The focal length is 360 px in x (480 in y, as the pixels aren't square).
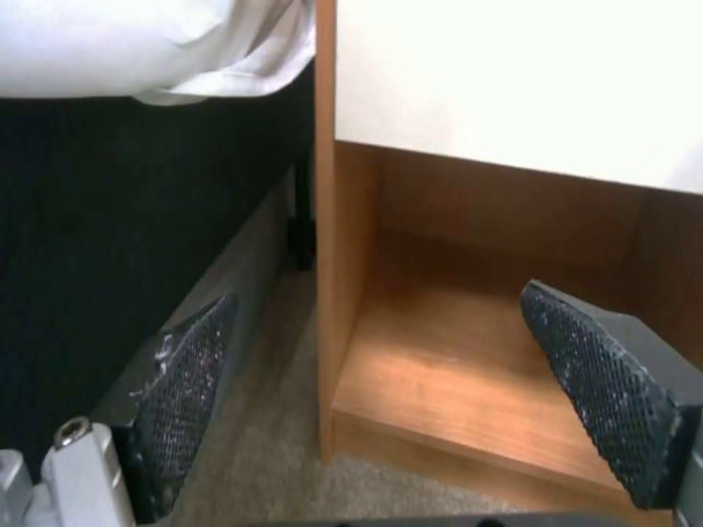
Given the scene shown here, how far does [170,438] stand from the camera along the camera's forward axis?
0.267 feet

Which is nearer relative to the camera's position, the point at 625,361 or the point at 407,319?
the point at 625,361

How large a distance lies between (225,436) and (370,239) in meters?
0.254

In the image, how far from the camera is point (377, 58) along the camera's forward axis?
226 mm

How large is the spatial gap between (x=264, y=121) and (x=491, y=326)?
0.327m

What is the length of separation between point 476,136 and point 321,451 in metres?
0.291

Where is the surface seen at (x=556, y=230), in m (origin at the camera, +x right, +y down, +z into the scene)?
(0.308, -0.043, 0.532)

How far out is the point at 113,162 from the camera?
0.616 feet

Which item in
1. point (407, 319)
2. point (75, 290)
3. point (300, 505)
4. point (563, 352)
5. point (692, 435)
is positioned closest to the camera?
point (692, 435)

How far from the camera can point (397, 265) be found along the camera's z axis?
526 mm

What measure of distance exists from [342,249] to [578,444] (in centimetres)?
27.5

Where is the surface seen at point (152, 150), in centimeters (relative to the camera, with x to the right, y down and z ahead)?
(-12.1, -5.4, 21.3)

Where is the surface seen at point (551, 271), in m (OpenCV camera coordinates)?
(0.299, 0.004, 0.530)

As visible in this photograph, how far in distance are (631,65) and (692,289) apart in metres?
0.327

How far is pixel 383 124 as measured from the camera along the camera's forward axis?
242 millimetres

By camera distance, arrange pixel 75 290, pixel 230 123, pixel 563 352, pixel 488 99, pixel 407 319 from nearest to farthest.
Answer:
pixel 563 352
pixel 75 290
pixel 488 99
pixel 230 123
pixel 407 319

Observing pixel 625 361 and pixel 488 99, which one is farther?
pixel 488 99

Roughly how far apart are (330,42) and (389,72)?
41mm

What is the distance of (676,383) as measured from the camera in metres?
0.072

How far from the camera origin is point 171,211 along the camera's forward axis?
0.241m

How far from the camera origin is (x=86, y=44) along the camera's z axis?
13.3 cm

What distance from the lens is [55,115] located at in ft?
0.504
